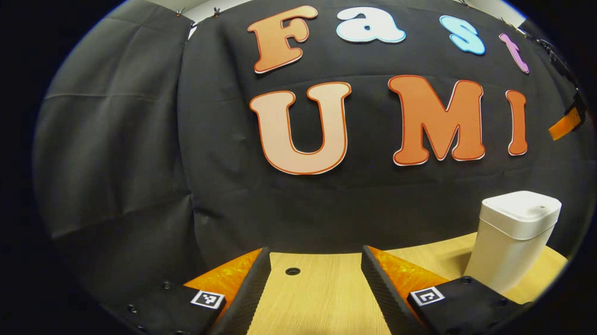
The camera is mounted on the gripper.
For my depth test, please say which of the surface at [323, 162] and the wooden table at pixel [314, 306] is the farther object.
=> surface at [323, 162]
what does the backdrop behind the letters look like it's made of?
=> Black fabric, by the look of it
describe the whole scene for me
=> A fisheye view looks out over two gripper fingers with orange parts and square black-and-white markers, above a light wood-look surface. A white lidded container stands on the right. Behind it hangs a dark backdrop with colorful cutout letters reading "Fast UMI".
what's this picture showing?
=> A wide-angle gripper camera view of a light tabletop with a white container on it, in front of a black backdrop that has "Fast UMI" spelled out in colorful letters.
